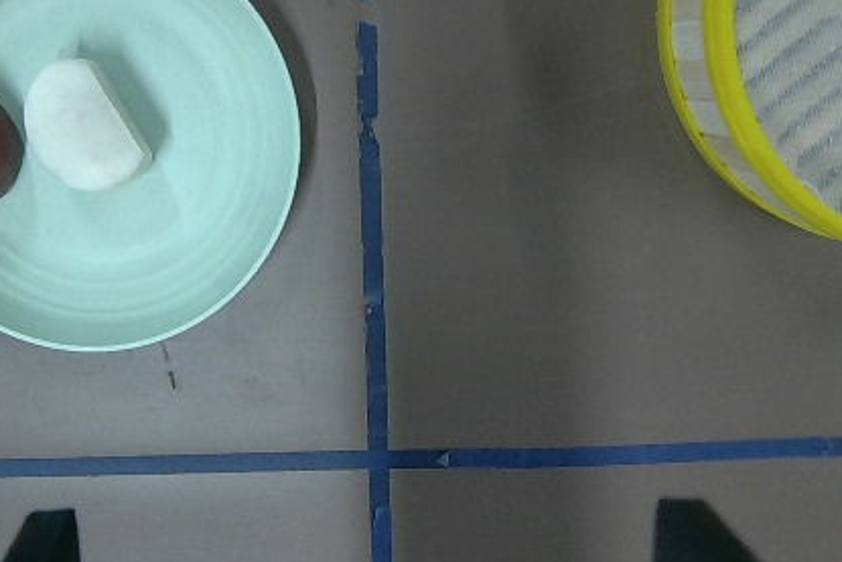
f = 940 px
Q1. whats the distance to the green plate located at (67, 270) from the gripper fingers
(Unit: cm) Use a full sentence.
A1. The green plate sits 32.9 centimeters from the gripper's fingertips.

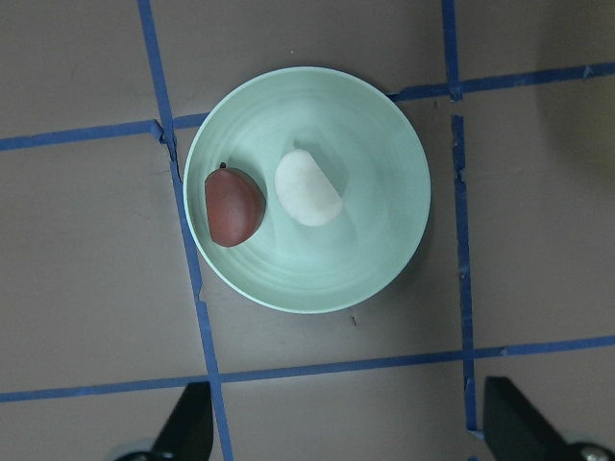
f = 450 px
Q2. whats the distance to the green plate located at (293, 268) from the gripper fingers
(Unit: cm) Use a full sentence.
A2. The green plate sits 23.9 centimeters from the gripper's fingertips.

